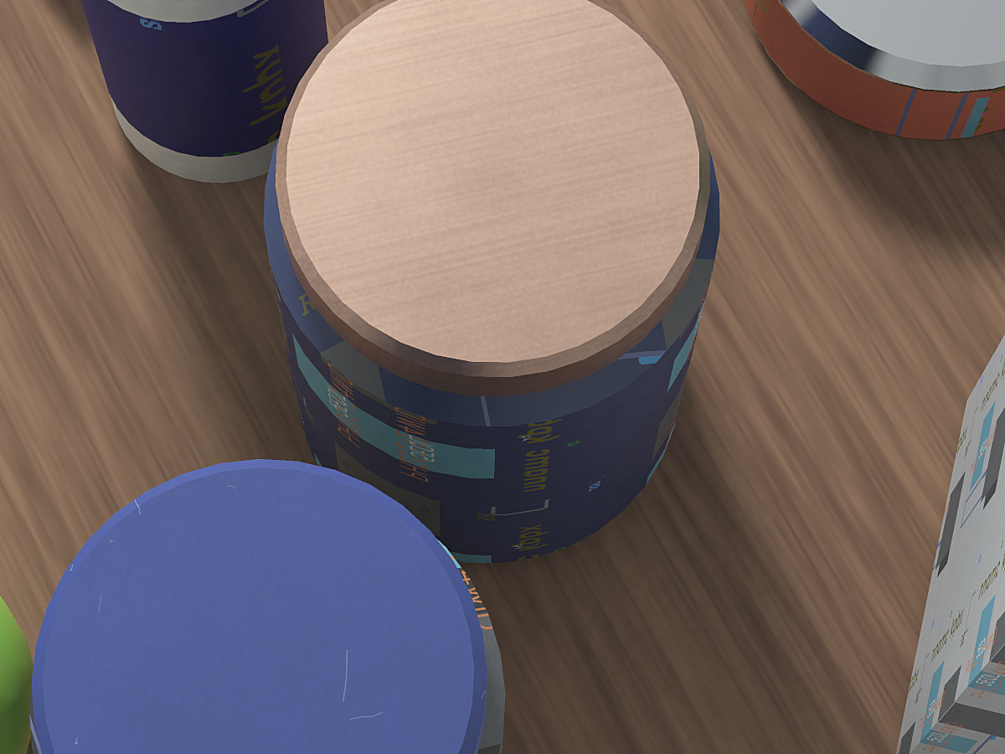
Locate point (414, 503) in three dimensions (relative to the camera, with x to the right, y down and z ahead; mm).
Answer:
(-17, 25, 545)

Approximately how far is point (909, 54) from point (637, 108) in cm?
12.1

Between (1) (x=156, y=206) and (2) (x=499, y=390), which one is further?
(1) (x=156, y=206)

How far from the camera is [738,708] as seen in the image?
22.69 inches

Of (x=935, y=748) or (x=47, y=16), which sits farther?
(x=47, y=16)

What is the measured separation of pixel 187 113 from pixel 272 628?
0.587 feet

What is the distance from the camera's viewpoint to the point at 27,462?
1.939ft

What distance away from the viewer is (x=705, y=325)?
1.977 ft

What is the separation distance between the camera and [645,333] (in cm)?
48.2

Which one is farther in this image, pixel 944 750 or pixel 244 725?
pixel 944 750

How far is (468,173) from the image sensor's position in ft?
1.572

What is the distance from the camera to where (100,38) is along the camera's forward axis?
0.563 m

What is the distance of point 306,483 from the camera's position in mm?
433

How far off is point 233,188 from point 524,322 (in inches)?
6.19

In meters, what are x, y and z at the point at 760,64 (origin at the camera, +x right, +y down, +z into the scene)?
(0.058, -0.070, 0.622)

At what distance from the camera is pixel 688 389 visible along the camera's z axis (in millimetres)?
598
